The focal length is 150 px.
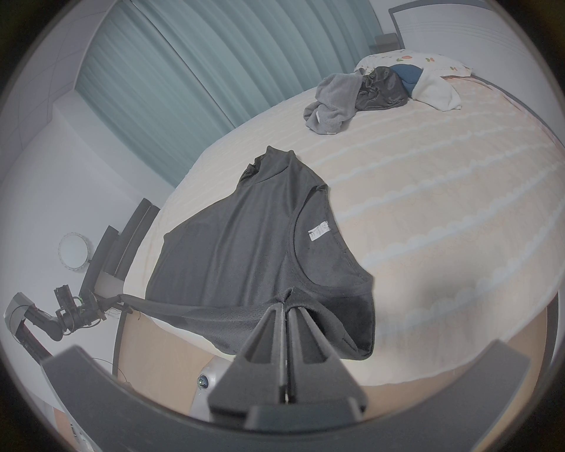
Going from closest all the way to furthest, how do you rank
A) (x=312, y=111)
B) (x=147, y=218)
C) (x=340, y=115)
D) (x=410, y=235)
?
(x=410, y=235), (x=340, y=115), (x=312, y=111), (x=147, y=218)

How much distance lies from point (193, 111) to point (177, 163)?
2.956 feet

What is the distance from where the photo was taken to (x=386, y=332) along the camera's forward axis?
0.113 meters

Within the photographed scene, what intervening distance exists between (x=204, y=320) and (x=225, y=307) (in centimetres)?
4.0

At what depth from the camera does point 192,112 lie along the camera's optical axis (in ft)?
4.244

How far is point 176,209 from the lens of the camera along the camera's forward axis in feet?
2.187

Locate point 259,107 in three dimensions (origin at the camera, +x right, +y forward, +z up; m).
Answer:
(-0.220, 1.276, 1.175)

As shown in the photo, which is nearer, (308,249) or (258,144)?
(308,249)

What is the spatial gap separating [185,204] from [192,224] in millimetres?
250

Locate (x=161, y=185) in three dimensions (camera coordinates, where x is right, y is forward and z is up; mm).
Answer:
(-2002, 2086, 679)

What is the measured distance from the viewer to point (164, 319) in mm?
264

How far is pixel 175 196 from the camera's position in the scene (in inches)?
33.38

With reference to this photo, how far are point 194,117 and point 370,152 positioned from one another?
1.916 m

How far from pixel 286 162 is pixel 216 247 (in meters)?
0.257

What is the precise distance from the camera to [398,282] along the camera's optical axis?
0.435ft

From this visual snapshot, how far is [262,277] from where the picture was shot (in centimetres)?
21.8

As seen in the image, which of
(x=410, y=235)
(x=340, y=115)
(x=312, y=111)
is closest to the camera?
(x=410, y=235)

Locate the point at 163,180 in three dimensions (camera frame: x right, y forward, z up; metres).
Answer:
(-2.005, 2.114, 0.768)

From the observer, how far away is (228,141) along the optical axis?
944 mm

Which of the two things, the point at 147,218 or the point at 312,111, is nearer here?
the point at 312,111

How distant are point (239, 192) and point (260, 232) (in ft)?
0.572

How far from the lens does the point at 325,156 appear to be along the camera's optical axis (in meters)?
0.312

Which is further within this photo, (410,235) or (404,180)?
(404,180)
